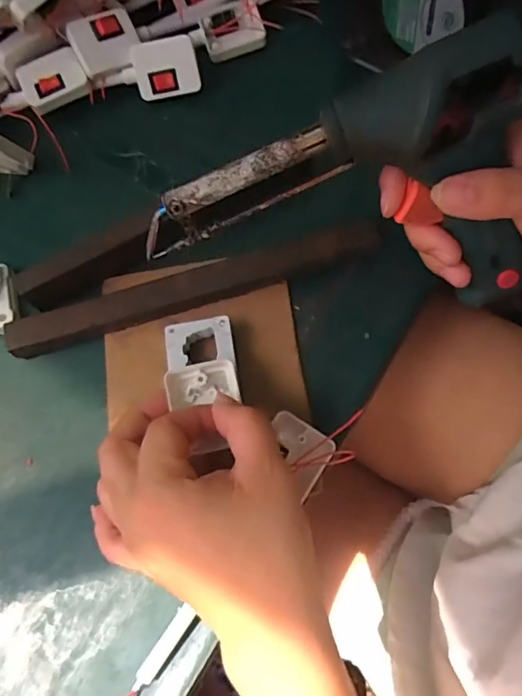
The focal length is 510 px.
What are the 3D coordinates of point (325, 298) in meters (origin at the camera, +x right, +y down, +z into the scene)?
(0.041, -0.031, 0.319)

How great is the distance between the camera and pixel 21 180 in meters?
0.372

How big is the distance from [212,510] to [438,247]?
17.3 centimetres

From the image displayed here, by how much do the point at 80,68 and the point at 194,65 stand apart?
0.084 meters

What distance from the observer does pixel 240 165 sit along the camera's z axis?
232 millimetres

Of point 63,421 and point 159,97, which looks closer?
point 63,421

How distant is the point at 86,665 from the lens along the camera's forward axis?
25.7cm

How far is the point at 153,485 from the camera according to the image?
210mm

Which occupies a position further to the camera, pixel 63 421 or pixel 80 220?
pixel 80 220

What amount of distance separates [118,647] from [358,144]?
273 millimetres

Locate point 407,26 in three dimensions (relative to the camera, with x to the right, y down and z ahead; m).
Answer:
(0.098, -0.215, 0.334)

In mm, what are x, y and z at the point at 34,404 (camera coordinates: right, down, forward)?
(-137, 34, 311)

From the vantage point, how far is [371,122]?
0.718 feet

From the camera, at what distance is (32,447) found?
0.302 m

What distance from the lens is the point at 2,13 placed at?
350mm

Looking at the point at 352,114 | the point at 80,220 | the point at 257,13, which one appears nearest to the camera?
the point at 352,114

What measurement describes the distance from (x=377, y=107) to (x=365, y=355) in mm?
141

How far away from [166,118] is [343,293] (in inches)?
7.69

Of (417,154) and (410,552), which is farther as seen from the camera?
(410,552)

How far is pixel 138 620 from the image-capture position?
26.5 centimetres

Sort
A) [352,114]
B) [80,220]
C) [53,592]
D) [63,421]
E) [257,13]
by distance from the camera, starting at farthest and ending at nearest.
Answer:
[257,13] → [80,220] → [63,421] → [53,592] → [352,114]

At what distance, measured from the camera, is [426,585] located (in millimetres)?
354

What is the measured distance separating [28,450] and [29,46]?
0.292 meters
